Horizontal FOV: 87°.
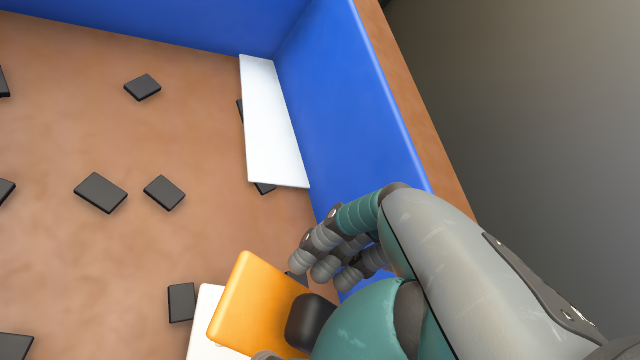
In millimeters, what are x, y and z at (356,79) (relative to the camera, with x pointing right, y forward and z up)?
(41, 382, 113)

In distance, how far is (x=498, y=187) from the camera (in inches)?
41.48

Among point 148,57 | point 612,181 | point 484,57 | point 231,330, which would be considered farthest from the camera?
point 484,57

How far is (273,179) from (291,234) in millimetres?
73

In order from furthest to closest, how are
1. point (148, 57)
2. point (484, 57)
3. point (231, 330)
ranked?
point (484, 57), point (148, 57), point (231, 330)

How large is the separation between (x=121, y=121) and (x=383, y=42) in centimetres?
60.0

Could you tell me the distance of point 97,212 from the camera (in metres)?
0.31

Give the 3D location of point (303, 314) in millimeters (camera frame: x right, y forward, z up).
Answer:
(-9, 184, -73)

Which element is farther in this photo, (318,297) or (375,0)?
(375,0)

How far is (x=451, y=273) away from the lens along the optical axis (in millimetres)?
88

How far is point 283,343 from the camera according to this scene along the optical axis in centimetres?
19.7

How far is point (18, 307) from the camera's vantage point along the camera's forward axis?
0.846 ft

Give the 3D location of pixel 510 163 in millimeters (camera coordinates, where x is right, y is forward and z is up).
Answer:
(575, 1023, 50)

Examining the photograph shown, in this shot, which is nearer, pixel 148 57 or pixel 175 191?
pixel 175 191

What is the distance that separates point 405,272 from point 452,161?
1160 millimetres

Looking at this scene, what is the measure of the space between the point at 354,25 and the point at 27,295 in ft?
1.29

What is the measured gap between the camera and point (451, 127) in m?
1.17

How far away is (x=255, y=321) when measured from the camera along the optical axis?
7.35 inches

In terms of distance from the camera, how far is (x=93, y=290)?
288 millimetres

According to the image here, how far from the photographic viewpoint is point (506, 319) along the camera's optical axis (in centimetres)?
7.3

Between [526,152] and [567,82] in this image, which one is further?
[526,152]

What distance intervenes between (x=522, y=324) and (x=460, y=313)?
0.01 m

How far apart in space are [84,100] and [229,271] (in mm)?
232
